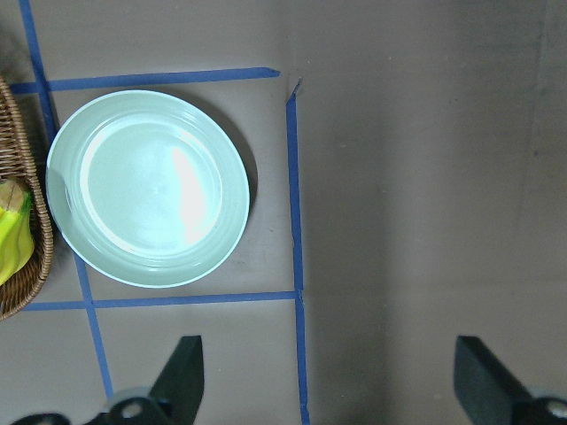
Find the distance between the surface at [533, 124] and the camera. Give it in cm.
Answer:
40.6cm
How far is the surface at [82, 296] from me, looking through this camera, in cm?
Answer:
45.5cm
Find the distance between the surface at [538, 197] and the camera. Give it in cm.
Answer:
42.8cm
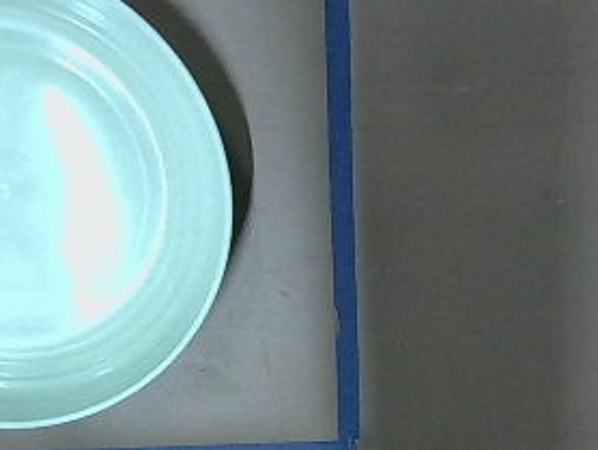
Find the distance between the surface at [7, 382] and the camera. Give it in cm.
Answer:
43.5cm
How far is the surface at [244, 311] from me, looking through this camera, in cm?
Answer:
43.5cm
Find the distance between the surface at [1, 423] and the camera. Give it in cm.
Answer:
42.9cm
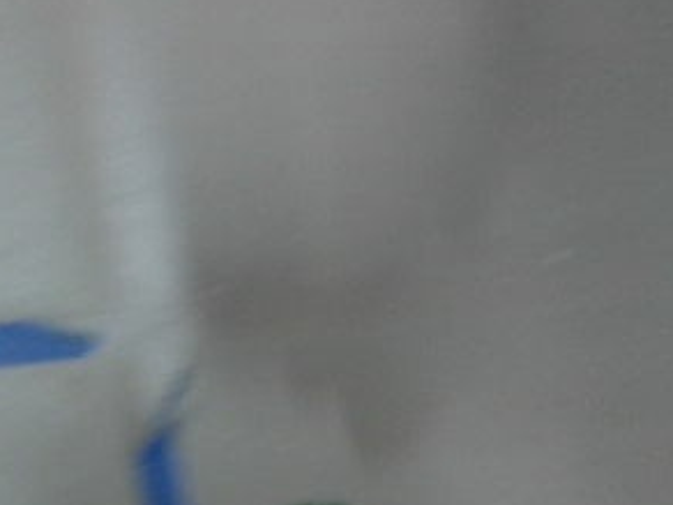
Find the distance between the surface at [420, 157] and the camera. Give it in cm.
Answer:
22.2cm
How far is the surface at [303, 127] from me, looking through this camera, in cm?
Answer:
21.9cm
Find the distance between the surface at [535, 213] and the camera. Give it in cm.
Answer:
22.6cm
